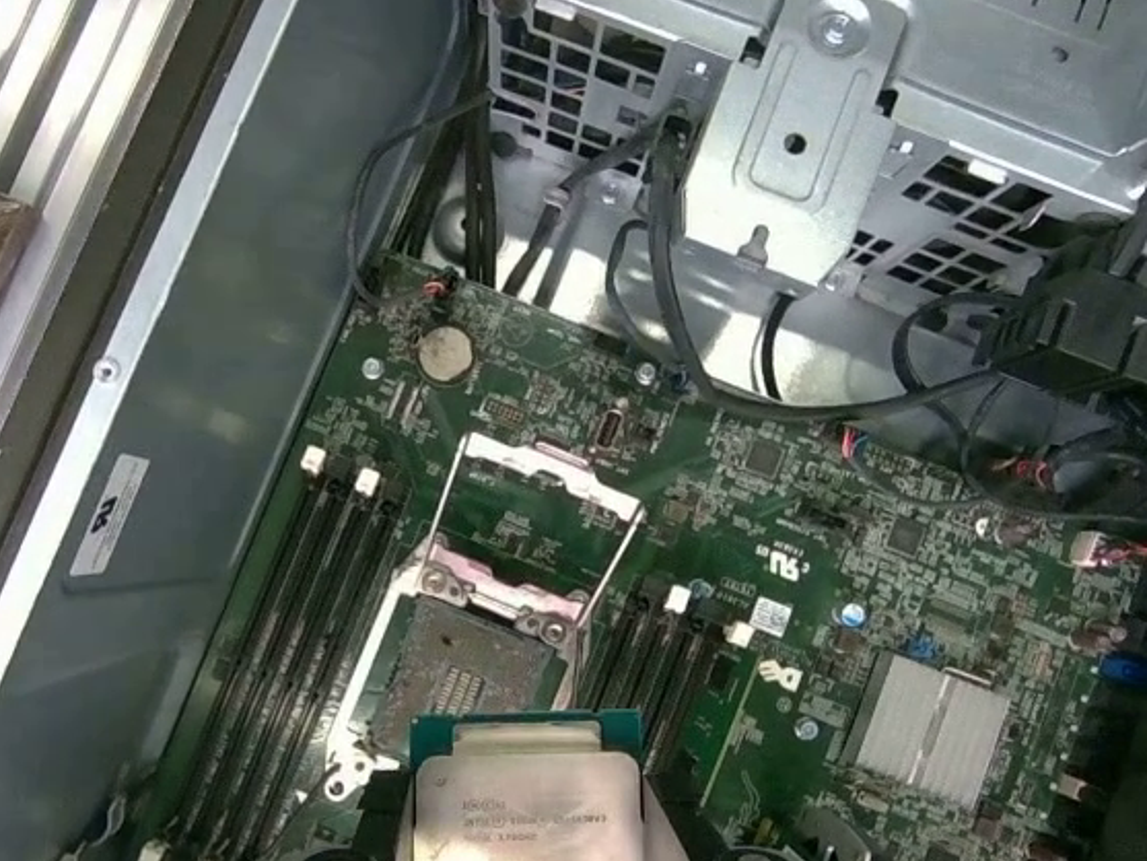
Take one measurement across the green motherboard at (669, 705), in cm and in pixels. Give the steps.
Real size: about 29.9 cm
Endpoints: (253, 539), (1028, 848)
Apparent size = sqrt((1028 - 253)^2 + (848 - 539)^2) = 834 px
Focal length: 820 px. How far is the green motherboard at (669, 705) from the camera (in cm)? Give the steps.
Depth = focal length * real size / apparent size = 820 * 29.9 / 834 = 29.4 cm
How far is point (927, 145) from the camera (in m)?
0.23
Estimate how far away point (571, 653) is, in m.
0.29
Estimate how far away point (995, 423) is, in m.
0.30
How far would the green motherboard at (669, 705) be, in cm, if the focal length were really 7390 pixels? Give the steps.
Depth = focal length * real size / apparent size = 7390 * 29.9 / 834 = 264.9 cm
